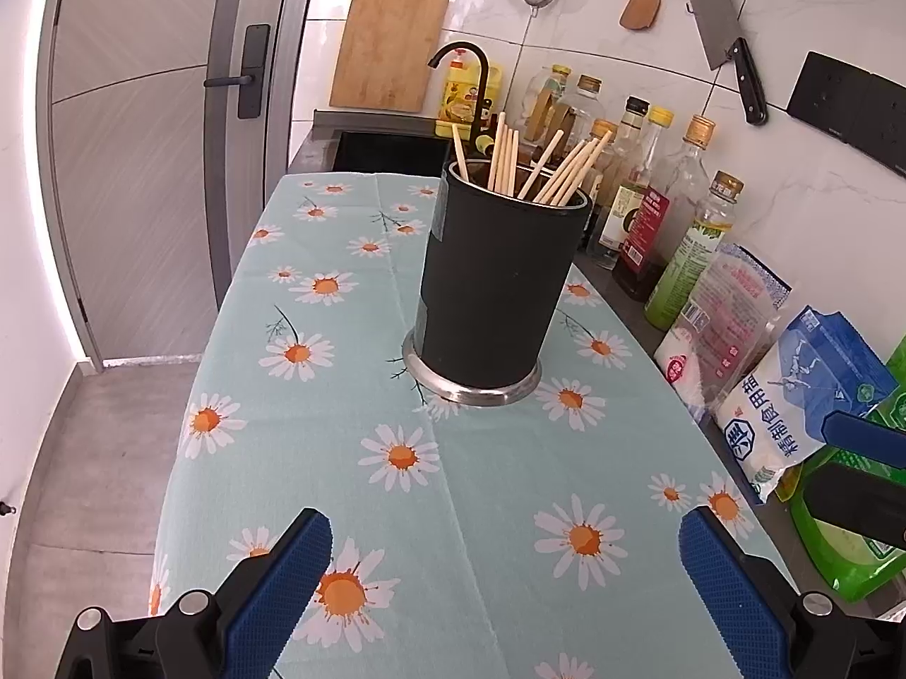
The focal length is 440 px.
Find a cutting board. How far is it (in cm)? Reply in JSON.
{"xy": [390, 38], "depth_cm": 82.3}
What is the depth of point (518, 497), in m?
0.29
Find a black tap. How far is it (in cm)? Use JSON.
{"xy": [461, 44], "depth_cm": 77.3}
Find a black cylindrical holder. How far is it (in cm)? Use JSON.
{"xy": [500, 255], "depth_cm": 26.5}
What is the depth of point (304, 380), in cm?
31.2
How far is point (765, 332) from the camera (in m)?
0.33
